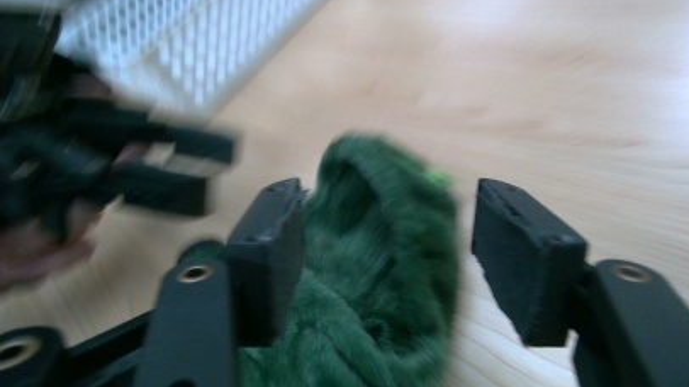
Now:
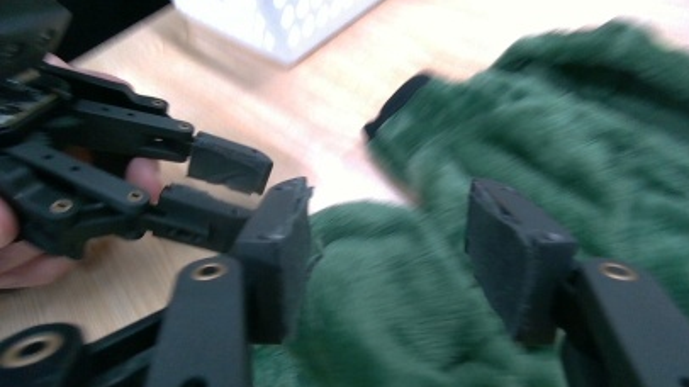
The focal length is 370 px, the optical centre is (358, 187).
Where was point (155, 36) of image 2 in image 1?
hidden
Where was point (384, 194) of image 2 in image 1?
hidden
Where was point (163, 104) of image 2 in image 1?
moved
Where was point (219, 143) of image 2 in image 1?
moved
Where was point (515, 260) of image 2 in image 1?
on the gripper
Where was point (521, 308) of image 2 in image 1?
on the gripper
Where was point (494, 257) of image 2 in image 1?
on the gripper
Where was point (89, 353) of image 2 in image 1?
on the gripper
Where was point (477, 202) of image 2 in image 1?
on the gripper
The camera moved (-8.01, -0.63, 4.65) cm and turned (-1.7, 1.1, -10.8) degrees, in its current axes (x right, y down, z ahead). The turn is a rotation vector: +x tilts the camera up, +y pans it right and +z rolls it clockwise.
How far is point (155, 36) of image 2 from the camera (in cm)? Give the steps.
In image 1: hidden, so can't triangulate
Estimated depth ≈ 37.4 cm
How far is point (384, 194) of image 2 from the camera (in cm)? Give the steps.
In image 1: hidden, so can't triangulate
Estimated depth ≈ 19.9 cm
